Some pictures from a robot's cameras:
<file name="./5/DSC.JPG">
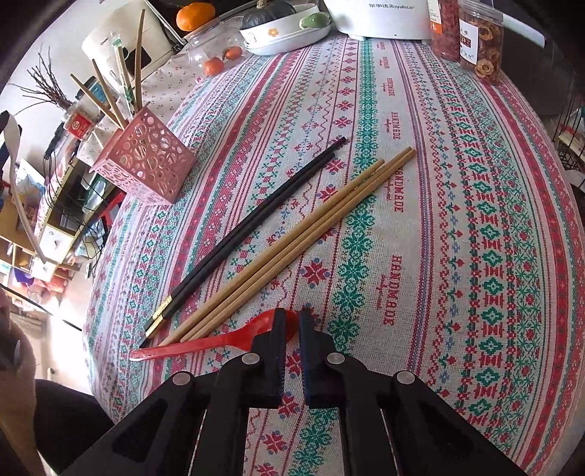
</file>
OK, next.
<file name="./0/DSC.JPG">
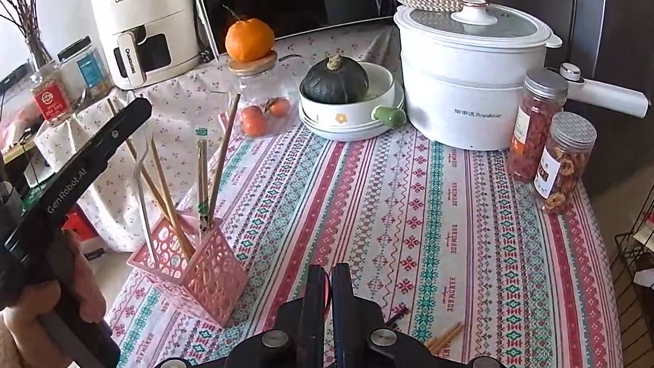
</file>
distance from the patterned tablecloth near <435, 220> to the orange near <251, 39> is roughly 37.9cm
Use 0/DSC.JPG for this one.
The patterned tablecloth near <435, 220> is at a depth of 37.8cm.
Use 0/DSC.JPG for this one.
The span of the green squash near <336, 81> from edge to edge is 10.1cm.
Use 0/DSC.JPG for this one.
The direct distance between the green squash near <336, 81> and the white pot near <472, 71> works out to 19.8cm.
